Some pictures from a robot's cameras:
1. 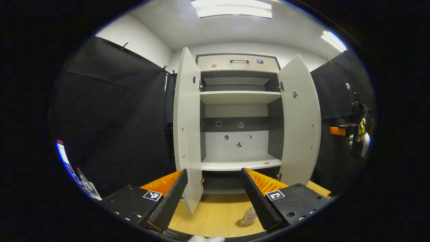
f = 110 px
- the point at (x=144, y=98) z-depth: 780 mm
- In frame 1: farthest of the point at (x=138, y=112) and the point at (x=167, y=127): the point at (x=167, y=127)
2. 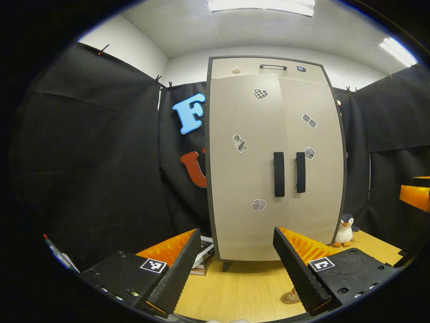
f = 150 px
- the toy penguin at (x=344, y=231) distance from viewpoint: 468 mm
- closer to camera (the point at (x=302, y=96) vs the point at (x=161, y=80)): the point at (x=302, y=96)
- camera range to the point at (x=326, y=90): 393 mm
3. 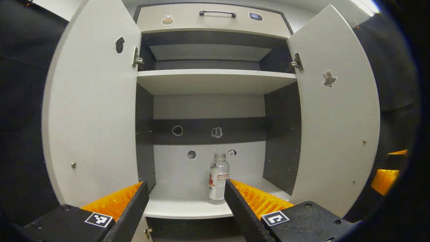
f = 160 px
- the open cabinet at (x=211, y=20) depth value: 352 mm
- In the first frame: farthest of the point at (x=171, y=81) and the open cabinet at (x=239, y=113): the point at (x=171, y=81)
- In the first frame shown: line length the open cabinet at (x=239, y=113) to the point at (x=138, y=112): 808 mm
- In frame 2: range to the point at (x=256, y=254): 440 mm
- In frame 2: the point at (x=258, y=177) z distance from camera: 438 mm
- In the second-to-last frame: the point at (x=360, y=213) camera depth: 750 mm
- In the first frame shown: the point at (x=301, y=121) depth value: 353 mm
